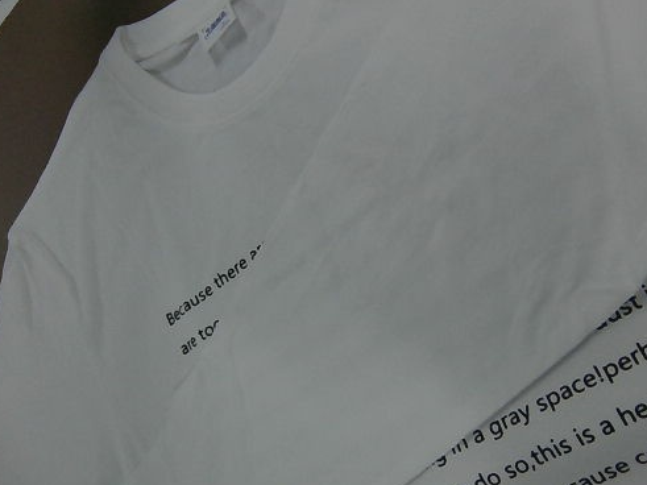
Between the spot at (228, 73) and the spot at (28, 409), the lens is nearest to the spot at (228, 73).
Between the spot at (457, 115) and the spot at (164, 87), the lens is nearest to the spot at (457, 115).
Between the spot at (316, 173) and the spot at (106, 376), the lens is nearest to the spot at (316, 173).
